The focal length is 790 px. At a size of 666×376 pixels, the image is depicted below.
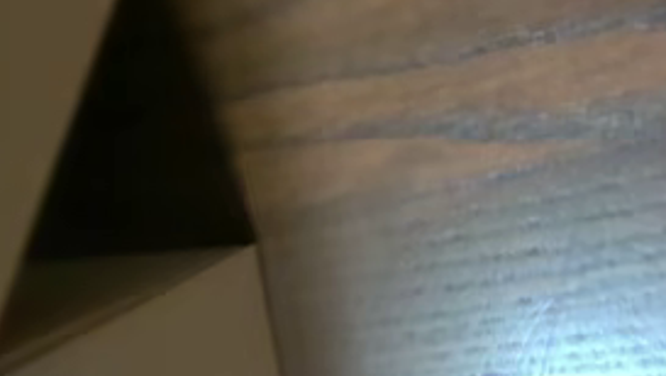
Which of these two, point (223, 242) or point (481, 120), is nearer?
point (481, 120)

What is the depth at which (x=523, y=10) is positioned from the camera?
176 millimetres

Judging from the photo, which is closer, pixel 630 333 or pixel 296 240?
pixel 630 333

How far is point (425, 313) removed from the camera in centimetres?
19.9

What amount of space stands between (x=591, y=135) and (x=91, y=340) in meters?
0.113

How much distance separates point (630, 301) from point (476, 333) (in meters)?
0.035

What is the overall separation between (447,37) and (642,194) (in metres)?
0.053

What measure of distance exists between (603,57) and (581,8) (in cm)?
1.1

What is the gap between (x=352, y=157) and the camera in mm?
199

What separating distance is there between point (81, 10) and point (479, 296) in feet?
0.365

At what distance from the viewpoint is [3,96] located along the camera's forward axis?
146 mm

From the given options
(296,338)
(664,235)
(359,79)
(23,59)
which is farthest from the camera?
(296,338)

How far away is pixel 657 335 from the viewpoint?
0.176m

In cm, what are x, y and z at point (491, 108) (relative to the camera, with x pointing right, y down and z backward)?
(3.4, -1.7, -18.2)

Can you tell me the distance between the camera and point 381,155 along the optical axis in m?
0.196

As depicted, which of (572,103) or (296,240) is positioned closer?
(572,103)

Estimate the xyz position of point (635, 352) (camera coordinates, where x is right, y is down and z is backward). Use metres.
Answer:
(0.066, 0.036, -0.179)

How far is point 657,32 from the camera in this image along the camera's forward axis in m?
0.166

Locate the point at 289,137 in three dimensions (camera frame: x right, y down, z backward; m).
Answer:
(-0.012, -0.013, -0.206)

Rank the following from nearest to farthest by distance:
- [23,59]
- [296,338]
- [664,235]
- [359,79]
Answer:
[23,59] < [664,235] < [359,79] < [296,338]

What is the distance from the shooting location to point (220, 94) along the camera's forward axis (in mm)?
212

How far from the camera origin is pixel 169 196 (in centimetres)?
22.7

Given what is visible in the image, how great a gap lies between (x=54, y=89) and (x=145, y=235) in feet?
0.276
